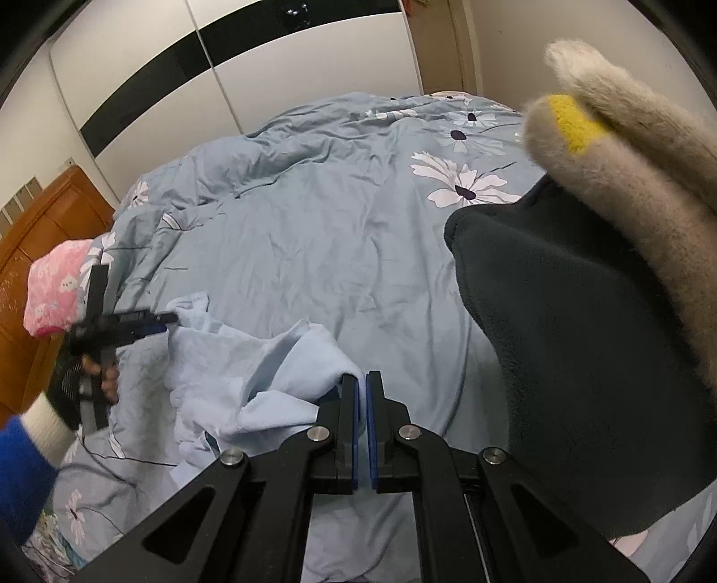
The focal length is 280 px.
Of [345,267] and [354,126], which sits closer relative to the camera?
[345,267]

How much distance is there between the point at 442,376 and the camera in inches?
10.61

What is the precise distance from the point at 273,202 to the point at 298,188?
0.065m

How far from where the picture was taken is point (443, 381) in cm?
26.6

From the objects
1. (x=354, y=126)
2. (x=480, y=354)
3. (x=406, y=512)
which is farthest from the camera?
(x=354, y=126)

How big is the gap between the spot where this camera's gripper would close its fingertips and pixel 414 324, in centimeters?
19.0

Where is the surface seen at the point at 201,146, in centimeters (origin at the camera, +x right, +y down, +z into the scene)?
(-51.3, -52.3, 68.2)

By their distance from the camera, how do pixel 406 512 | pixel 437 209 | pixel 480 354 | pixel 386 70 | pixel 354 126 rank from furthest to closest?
pixel 386 70 > pixel 354 126 > pixel 437 209 > pixel 480 354 > pixel 406 512

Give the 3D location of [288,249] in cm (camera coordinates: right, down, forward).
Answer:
(-12.0, -9.7, 45.5)

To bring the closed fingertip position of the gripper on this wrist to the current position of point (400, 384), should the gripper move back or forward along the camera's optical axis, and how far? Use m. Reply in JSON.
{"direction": "forward", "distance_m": 0.148}

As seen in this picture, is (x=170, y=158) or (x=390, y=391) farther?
(x=170, y=158)

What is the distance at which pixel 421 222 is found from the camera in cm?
37.2

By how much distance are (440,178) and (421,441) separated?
45.4 centimetres

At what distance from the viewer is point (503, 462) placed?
0.060 metres

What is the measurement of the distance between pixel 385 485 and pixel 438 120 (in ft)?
2.763

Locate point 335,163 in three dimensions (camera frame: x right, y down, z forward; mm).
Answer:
(-56, -345, 600)

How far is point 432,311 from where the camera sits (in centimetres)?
31.1

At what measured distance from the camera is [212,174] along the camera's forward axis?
2.112 ft

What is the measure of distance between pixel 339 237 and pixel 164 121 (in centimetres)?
150.3

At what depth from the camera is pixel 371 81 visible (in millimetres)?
1069

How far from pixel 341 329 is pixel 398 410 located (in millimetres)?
241

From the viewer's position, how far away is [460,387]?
0.848 feet

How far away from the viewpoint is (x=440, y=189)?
410 millimetres

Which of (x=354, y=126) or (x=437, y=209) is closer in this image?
(x=437, y=209)

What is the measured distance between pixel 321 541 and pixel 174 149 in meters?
1.795

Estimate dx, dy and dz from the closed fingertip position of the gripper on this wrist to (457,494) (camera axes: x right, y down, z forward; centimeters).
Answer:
(2.3, 0.9, -7.8)

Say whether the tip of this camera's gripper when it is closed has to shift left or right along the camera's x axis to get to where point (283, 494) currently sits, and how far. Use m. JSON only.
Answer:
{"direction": "left", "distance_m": 0.019}
